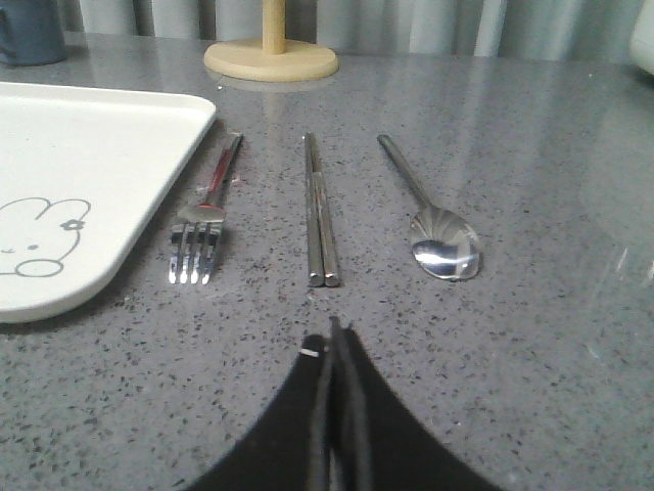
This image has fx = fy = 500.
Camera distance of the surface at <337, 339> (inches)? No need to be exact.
It's roughly 4 inches from the lens.
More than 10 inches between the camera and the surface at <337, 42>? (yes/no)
Yes
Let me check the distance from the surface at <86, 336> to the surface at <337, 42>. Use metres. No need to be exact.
About 0.55 metres, straight-line.
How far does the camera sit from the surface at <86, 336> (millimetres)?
201 millimetres.
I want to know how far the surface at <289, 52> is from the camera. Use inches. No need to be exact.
That's 22 inches.
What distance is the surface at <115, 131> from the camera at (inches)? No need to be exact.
Its depth is about 15 inches.
